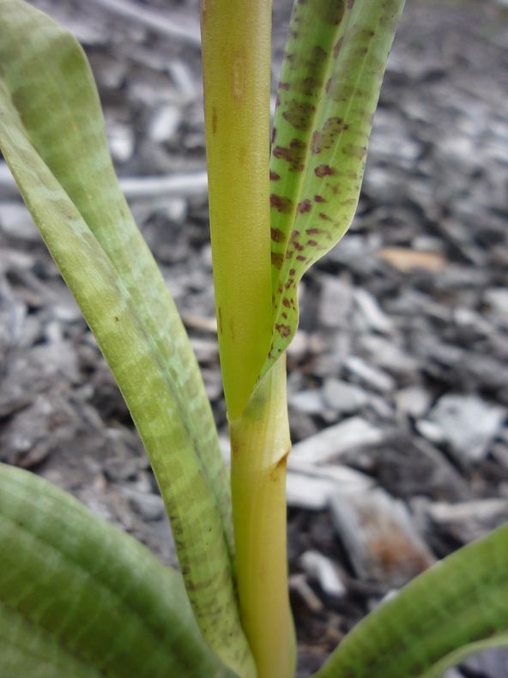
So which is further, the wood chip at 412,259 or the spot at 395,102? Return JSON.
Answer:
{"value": "spot at 395,102"}
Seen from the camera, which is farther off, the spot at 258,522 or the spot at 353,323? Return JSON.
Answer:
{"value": "spot at 353,323"}
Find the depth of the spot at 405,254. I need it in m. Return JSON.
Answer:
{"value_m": 0.492}
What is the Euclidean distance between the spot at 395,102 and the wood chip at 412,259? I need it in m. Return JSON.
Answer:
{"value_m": 0.181}
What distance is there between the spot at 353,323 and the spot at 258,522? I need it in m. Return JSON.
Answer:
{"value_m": 0.175}
